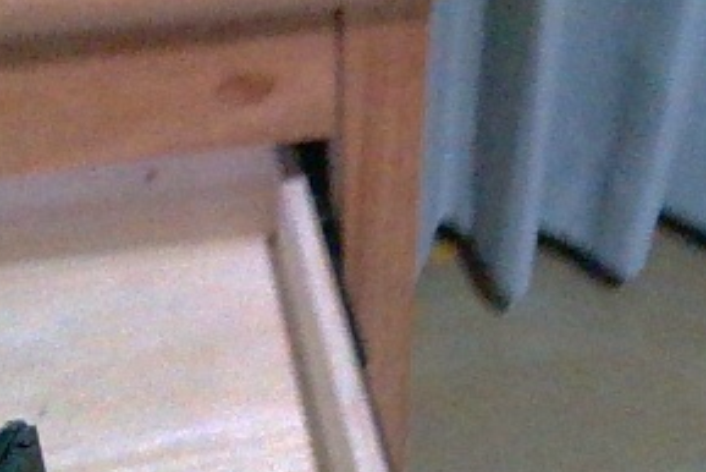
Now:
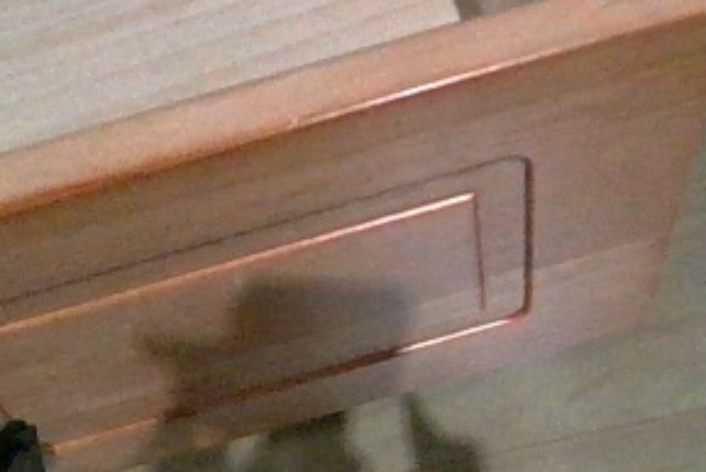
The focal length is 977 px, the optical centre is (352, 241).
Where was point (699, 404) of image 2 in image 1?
out of view
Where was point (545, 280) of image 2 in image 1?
out of view
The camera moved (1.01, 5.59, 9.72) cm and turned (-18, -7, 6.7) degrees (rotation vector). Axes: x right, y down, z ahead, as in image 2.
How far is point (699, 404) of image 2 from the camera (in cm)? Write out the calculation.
Same point in image 1: out of view, so can't triangulate
Depth by eye ≈ 56.2 cm
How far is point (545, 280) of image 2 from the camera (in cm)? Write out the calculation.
Same point in image 1: out of view, so can't triangulate
Depth by eye ≈ 26.0 cm
